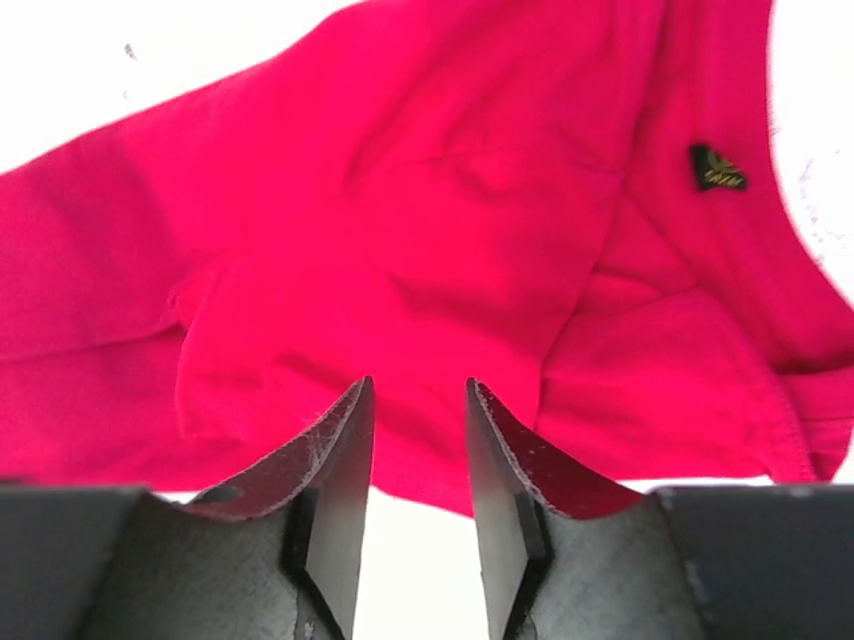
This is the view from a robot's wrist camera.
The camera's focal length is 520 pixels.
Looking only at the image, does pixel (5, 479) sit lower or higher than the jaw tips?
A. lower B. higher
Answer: A. lower
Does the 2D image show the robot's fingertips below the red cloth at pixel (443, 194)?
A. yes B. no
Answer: A. yes
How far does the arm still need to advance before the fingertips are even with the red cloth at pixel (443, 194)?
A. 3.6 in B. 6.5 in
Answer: A. 3.6 in
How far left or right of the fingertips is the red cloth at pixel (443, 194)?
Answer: 0.4 in to the right
